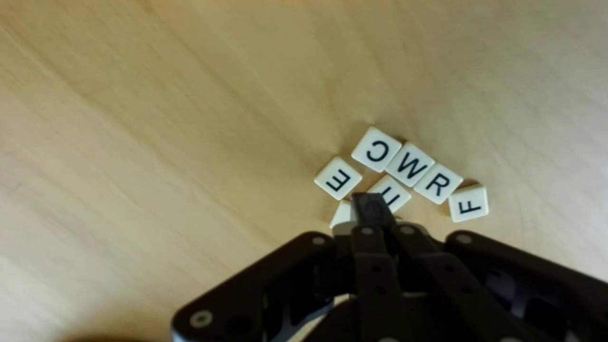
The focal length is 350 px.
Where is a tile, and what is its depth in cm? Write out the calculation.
Pixel: (376, 148)
Endpoints: (366, 166), (386, 134)
Span in the image = sqrt((386 - 366)^2 + (166 - 134)^2) = 38 px
Actual span: about 1.9 cm
Distance = focal length * actual span / span in the image = 350 * 1.9 / 38 = 17.5 cm
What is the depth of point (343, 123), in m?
0.171
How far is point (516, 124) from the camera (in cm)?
17.0
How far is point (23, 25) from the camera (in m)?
0.154
